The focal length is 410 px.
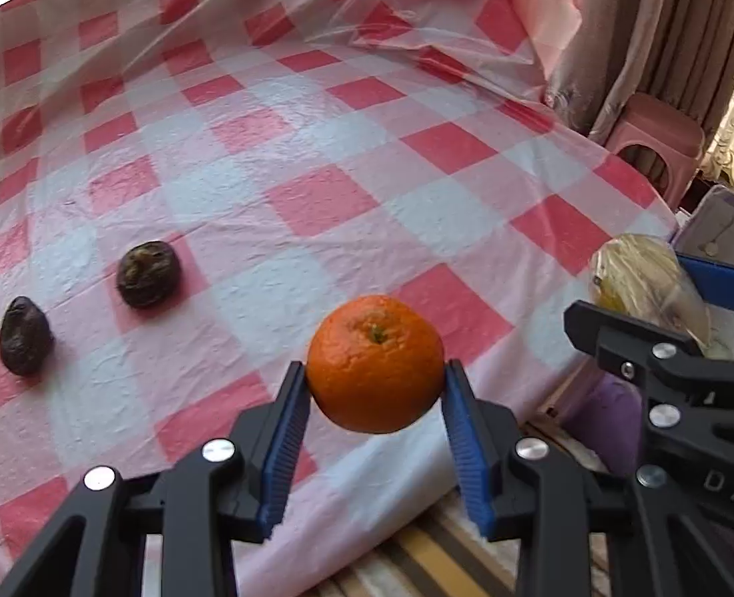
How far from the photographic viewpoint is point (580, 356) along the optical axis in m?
0.186

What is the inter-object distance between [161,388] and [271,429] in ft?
0.377

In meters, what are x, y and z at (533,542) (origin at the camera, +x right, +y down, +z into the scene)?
(0.026, 0.040, 0.054)

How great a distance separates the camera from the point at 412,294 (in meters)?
0.206

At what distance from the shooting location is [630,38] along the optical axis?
73.1 centimetres

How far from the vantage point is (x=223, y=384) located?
0.573 feet

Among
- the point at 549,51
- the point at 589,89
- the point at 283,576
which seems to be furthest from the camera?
the point at 589,89

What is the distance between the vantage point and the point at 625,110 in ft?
2.922

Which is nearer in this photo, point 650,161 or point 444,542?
point 444,542

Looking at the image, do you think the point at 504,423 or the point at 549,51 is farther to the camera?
the point at 549,51

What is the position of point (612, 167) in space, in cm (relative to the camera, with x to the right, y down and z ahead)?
(19.9, -10.3, 27.8)

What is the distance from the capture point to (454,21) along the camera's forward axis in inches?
13.22

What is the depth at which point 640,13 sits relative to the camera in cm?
64.5

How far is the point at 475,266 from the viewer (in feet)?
0.712

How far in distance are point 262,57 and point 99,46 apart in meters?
0.213

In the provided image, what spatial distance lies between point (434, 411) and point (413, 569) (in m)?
0.068

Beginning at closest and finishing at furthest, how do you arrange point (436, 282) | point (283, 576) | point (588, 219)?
point (283, 576), point (436, 282), point (588, 219)

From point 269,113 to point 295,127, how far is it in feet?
0.125

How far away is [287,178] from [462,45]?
0.231m

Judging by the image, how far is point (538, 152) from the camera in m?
0.289

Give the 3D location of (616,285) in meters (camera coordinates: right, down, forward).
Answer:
(0.084, -0.003, 0.121)

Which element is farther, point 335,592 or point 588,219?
point 588,219

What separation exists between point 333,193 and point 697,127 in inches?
49.89
